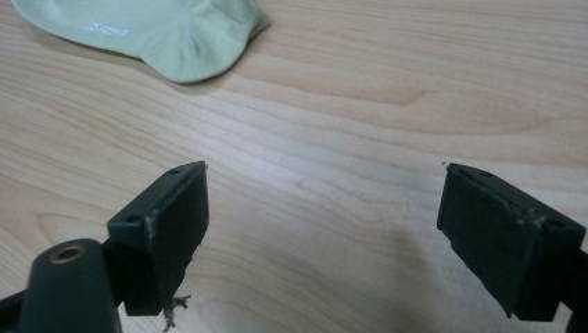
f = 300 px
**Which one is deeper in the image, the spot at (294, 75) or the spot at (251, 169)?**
spot at (294, 75)

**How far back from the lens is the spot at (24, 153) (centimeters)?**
16.6

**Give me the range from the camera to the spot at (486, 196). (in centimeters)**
7.6

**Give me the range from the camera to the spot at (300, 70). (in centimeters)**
16.9

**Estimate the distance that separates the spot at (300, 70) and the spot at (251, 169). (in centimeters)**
6.6

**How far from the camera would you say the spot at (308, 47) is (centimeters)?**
17.7

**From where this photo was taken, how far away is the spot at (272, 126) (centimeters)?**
15.3

